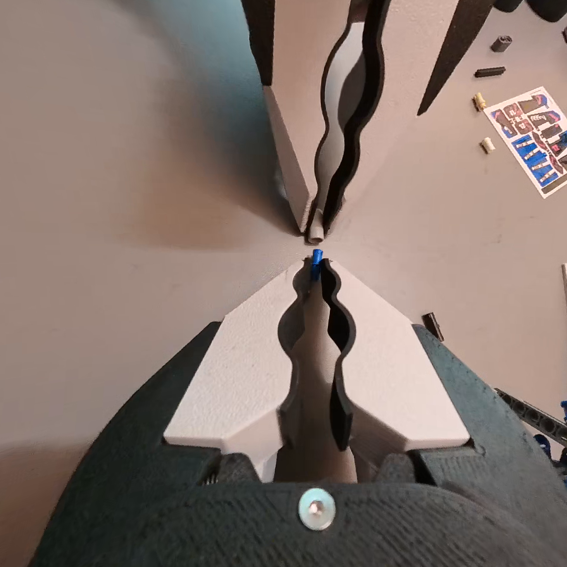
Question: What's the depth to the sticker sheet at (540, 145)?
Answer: Roughly 223mm.

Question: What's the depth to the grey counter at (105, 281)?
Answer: Roughly 136mm.

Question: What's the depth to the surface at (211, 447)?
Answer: Roughly 64mm.

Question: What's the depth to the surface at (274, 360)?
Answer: Roughly 81mm.

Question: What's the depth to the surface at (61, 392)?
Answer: Roughly 122mm.

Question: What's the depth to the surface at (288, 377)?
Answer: Roughly 77mm.

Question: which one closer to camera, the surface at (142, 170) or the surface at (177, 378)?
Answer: The surface at (177, 378).

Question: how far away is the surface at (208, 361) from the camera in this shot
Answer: Roughly 83mm.

